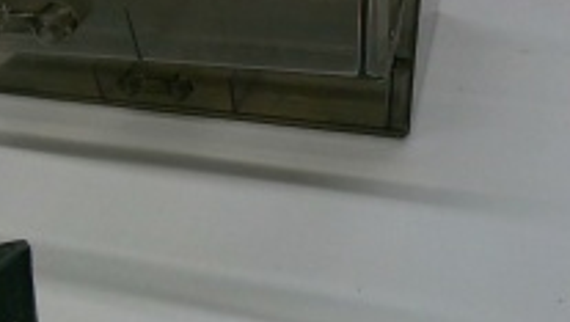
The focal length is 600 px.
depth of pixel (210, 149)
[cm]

27.4 centimeters.

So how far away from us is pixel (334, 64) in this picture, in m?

0.179 meters.

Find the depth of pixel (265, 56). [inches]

7.3 inches.

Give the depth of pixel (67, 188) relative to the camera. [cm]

25.8 centimeters.

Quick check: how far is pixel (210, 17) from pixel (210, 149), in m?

0.100 meters.

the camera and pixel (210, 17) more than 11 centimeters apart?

Yes.

